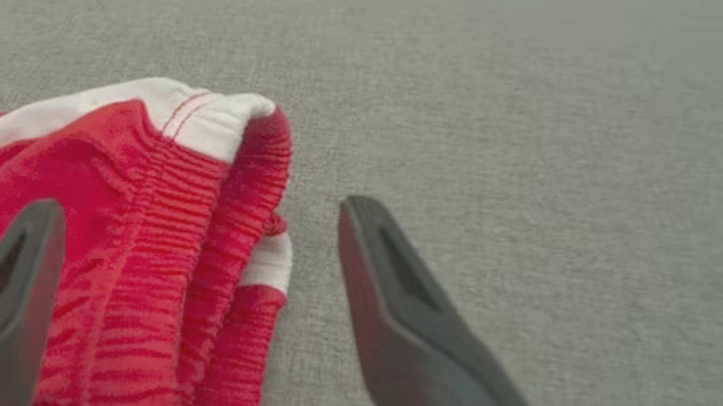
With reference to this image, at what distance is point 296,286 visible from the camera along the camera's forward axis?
18.1 cm

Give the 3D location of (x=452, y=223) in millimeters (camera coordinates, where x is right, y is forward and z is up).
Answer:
(24, 202, -6)

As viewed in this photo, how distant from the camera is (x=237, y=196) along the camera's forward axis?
15.5 cm

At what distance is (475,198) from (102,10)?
184 millimetres

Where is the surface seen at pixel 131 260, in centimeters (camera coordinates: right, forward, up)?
(-4.3, 12.4, -1.1)

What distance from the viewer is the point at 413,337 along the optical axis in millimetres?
83

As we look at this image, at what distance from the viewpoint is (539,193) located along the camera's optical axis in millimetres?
215

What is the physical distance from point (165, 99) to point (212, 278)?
1.69 inches

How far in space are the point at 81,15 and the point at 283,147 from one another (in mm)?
171

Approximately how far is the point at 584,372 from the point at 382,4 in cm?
18.9

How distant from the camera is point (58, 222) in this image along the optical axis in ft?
0.306

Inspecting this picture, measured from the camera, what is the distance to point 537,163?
226mm

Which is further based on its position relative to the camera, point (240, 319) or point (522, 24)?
point (522, 24)

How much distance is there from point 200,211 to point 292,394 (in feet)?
0.166

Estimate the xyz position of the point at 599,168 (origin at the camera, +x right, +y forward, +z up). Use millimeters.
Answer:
(69, 226, 11)

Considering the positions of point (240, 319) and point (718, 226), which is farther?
point (718, 226)

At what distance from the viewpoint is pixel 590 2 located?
0.315 meters

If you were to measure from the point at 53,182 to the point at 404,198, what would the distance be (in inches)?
4.07

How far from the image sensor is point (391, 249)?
0.316 ft

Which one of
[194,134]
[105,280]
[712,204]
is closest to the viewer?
[105,280]

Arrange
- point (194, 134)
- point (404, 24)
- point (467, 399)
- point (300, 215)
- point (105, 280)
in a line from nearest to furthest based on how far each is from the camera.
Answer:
point (467, 399) → point (105, 280) → point (194, 134) → point (300, 215) → point (404, 24)

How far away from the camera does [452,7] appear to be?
0.307 m

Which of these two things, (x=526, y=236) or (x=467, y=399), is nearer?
(x=467, y=399)
